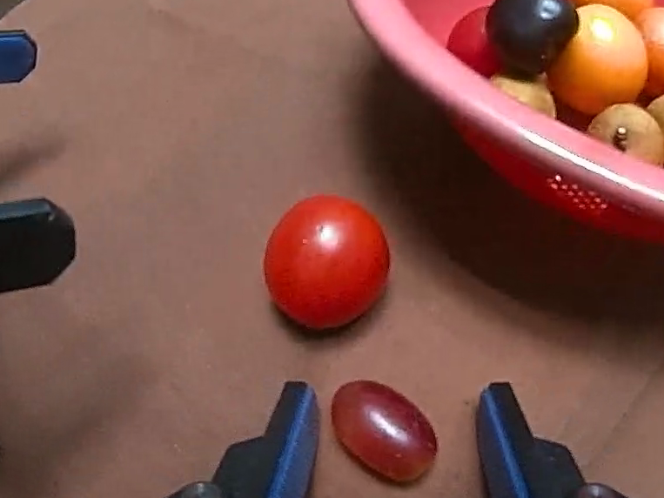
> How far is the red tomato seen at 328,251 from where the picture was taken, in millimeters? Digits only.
119
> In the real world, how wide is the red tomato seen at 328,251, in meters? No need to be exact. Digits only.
0.03
